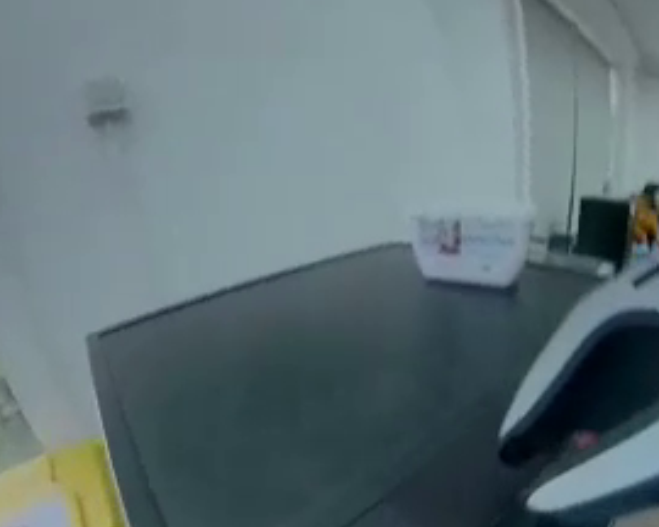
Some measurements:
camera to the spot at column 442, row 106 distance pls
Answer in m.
1.459 m
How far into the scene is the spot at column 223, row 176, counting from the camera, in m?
0.909 m
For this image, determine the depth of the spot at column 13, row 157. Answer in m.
0.604 m
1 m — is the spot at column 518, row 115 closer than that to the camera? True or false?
false
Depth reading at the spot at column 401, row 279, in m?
0.525 m
